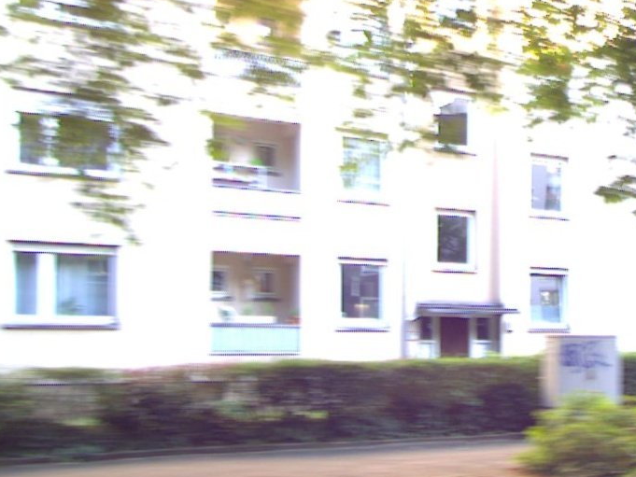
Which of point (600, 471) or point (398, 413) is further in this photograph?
point (398, 413)

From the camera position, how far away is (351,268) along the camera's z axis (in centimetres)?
2124

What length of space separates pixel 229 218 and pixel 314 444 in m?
9.44

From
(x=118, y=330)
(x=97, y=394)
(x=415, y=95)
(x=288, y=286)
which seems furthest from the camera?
(x=288, y=286)

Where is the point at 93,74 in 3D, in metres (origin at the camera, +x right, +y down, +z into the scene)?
(-1.84, -1.31, 8.24)

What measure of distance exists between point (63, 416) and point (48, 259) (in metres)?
8.58

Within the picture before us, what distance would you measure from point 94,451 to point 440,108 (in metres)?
5.21

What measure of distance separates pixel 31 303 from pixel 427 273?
864 centimetres

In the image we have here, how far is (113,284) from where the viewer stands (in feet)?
61.9

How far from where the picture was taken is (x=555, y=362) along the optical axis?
12345mm

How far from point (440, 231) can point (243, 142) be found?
20.9ft

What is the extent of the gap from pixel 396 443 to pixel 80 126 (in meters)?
5.05

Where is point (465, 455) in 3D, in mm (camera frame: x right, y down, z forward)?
(1630, 2308, 9900)

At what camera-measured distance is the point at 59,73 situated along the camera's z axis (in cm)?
813

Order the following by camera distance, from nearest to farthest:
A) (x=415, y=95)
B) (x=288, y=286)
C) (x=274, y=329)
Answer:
(x=415, y=95), (x=274, y=329), (x=288, y=286)

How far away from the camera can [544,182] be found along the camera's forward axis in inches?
1019

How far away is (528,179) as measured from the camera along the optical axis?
25977 mm

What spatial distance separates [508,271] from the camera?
73.1 feet

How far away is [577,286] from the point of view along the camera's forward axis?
75.7 ft

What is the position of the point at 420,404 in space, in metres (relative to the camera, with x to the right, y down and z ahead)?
(1.38, 2.13, 12.11)

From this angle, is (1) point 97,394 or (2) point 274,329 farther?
(2) point 274,329

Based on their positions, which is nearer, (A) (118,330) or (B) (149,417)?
(B) (149,417)

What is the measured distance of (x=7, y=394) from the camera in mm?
10313
